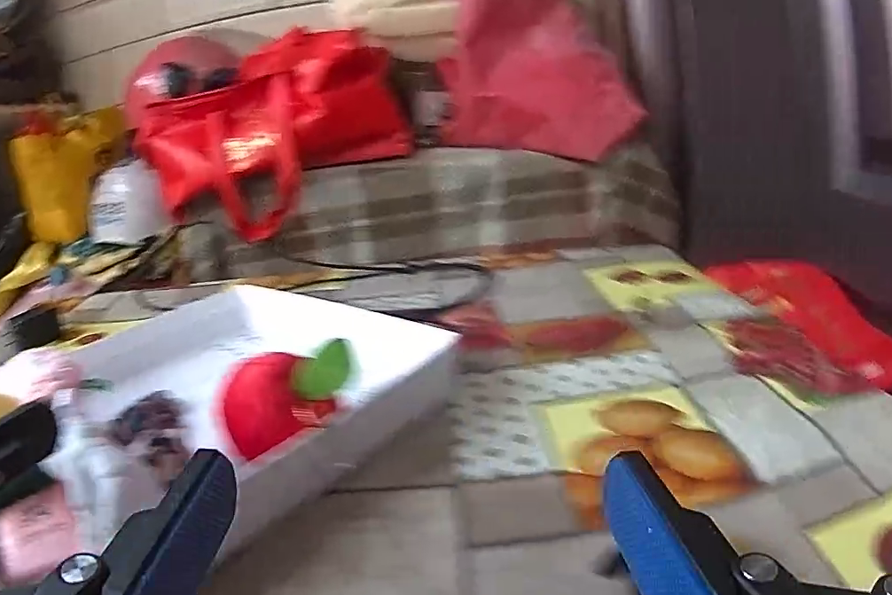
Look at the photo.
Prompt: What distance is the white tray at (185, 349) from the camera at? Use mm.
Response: 455

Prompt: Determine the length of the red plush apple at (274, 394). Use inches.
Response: 3.0

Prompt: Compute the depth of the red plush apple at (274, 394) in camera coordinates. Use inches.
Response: 10.3

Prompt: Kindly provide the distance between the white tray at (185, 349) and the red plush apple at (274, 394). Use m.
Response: 0.236

